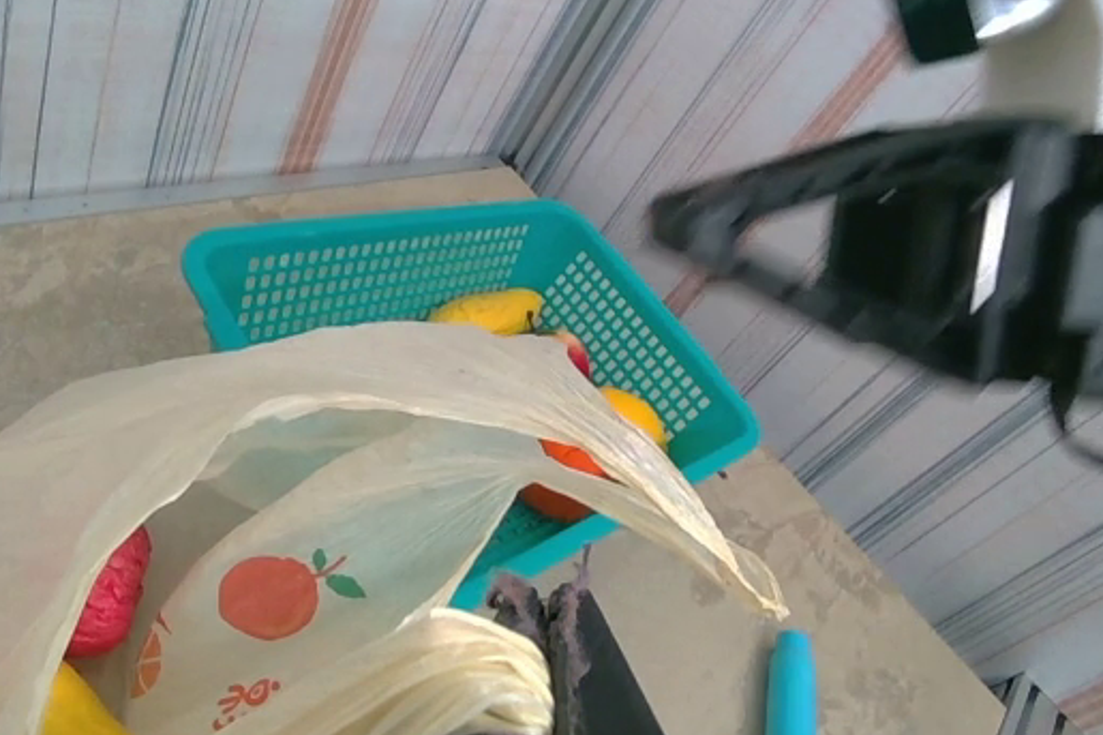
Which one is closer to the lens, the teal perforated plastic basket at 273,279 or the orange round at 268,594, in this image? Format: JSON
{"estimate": "orange round"}
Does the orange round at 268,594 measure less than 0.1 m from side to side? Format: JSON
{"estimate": true}
